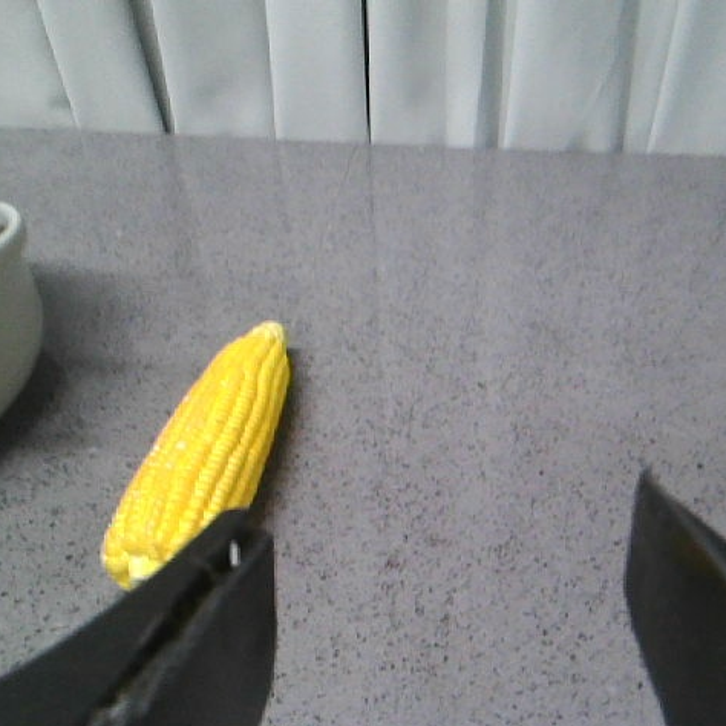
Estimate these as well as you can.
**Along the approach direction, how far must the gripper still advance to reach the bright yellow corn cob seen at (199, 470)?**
Around 7 in forward.

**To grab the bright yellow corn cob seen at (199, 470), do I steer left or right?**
Left, no doubt.

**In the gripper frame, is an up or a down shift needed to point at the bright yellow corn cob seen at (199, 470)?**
It's down in the gripper's frame.

